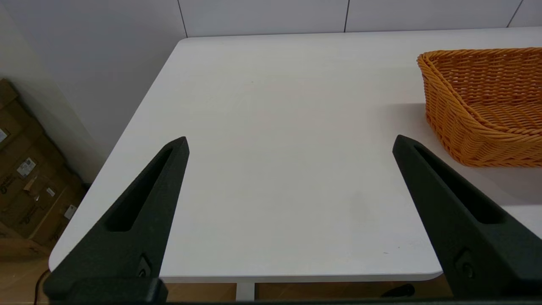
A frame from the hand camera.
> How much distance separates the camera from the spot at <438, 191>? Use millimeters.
91mm or so.
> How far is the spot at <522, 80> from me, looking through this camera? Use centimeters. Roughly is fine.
It's roughly 43cm from the lens.
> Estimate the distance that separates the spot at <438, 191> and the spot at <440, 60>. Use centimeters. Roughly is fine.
roughly 40cm
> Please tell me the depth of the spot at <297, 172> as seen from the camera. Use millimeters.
Around 369mm.
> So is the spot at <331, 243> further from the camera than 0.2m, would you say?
Yep.
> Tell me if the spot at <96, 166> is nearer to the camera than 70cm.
Nope.
